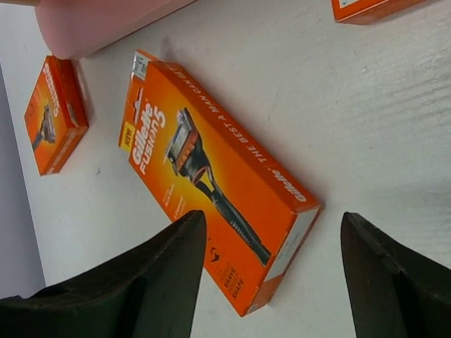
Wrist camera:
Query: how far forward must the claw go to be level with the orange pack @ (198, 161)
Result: about 9.3 cm
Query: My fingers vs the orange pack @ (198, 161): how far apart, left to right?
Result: left: 4.8 cm
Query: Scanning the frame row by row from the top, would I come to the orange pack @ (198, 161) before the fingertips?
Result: yes
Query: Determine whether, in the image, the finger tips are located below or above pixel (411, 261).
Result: above
